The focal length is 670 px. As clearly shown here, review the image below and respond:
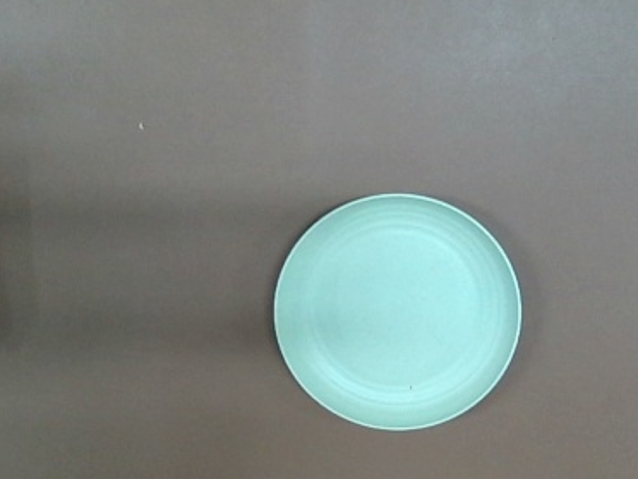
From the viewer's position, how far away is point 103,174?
0.638 meters

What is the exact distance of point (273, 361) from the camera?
0.650 m

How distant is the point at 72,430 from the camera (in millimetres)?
694

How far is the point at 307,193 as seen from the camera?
614mm

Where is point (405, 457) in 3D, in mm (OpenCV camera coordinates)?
(87, 220, 651)

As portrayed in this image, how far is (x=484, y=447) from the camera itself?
63.6 centimetres

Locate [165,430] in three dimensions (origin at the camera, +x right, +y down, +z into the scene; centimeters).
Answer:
(-15.5, 19.4, 68.0)

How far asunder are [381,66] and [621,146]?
8.72 inches

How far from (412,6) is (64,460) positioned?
1.848ft

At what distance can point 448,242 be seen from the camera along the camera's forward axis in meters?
0.596

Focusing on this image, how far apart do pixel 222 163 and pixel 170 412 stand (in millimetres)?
256

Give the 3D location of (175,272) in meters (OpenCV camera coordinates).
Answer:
(-0.134, 0.032, 0.646)

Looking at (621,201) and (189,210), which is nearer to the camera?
(621,201)

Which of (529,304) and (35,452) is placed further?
(35,452)

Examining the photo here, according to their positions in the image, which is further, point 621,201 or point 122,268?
point 122,268

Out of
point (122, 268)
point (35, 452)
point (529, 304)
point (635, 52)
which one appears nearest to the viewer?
point (635, 52)

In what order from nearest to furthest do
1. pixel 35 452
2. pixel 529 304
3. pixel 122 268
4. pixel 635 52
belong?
pixel 635 52 → pixel 529 304 → pixel 122 268 → pixel 35 452

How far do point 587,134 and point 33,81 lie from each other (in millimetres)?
492

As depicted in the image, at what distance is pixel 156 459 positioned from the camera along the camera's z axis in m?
0.688

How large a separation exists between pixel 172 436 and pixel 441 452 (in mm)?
275

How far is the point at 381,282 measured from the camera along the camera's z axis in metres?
0.612

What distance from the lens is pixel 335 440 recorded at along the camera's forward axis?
657mm

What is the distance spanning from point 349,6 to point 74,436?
500 millimetres
